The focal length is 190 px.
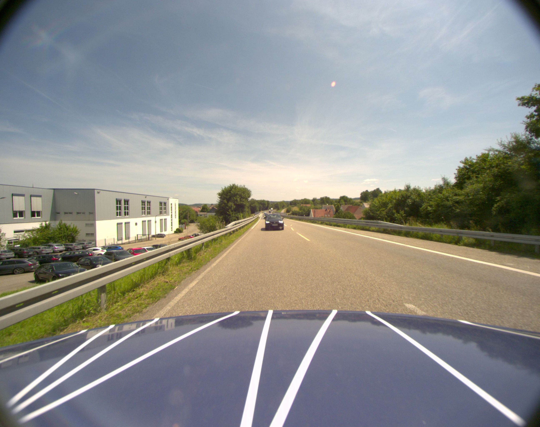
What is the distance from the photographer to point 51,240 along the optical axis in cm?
3678

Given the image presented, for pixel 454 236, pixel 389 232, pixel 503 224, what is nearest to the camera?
pixel 454 236

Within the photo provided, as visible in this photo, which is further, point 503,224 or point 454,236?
point 503,224

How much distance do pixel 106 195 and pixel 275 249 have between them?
61.1 m

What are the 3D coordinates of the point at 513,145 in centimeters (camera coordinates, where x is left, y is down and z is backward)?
(-1443, -414, -1130)

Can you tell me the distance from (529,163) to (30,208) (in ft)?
245

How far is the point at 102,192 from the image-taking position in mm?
49342

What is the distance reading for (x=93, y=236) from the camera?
157 feet

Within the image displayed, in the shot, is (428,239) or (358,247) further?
(428,239)

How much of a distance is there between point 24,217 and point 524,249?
71944 millimetres

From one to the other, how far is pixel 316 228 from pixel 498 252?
12916 millimetres

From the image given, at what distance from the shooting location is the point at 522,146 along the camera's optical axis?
10.8 metres

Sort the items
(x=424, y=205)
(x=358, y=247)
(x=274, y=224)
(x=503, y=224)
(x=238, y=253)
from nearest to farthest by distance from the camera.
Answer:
(x=238, y=253) → (x=358, y=247) → (x=503, y=224) → (x=274, y=224) → (x=424, y=205)

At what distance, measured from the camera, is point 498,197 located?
11.7m

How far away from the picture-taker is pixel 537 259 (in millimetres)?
6706

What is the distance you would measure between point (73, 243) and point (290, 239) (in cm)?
4741

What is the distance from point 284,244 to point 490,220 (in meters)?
12.6

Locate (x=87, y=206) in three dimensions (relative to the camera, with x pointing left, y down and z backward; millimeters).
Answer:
(45932, -2393, -47539)

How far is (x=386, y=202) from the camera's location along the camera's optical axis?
28.1 m

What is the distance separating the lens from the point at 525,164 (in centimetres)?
1027

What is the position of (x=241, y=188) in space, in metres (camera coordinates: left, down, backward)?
(7.63, -7.02, -49.10)

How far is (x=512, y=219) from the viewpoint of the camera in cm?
954
